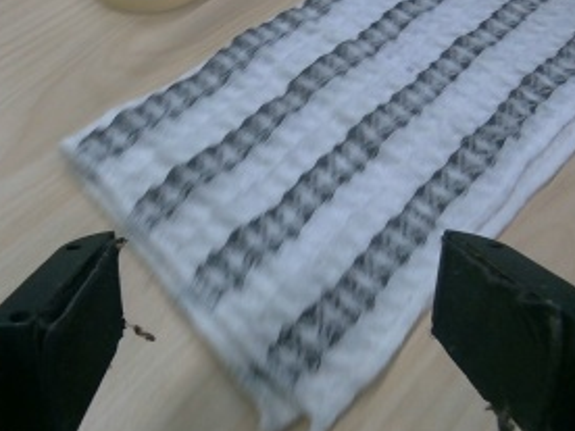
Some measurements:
Figure out the depth difference between the spot at pixel 207,338 and the closer spot at pixel 515,371
Round it. -> Just about 3 inches.
Depth of the spot at pixel 234,32 from the viewer? Round it. -> The camera is 9 inches from the spot at pixel 234,32.
Between the spot at pixel 334,26 and the spot at pixel 132,275, how far is it? Round it. -> Around 6 inches, point to point.
Is the spot at pixel 334,26 more than 5.6 inches from where the picture was taken? -> Yes.
Say the depth of the spot at pixel 451,363. Round it. -> Its depth is about 6 inches.
i need the depth for the spot at pixel 82,180
Round it. -> The depth is 7 inches.
What's the camera depth reading for the spot at pixel 132,275? Round it. -> 6 inches or so.
